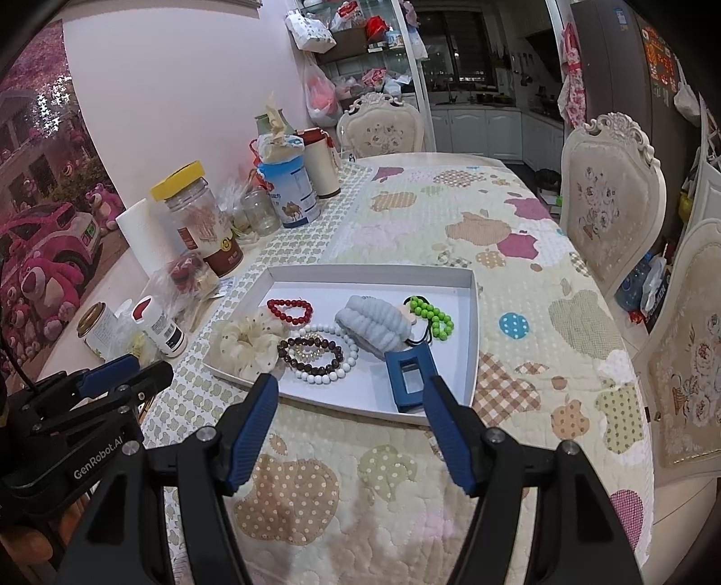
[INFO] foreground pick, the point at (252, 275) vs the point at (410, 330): point at (410, 330)
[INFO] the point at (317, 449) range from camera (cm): 26
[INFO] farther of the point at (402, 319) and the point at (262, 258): point at (262, 258)
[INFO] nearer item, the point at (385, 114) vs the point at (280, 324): point at (280, 324)
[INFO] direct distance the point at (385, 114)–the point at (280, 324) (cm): 141
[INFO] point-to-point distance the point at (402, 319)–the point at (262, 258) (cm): 38
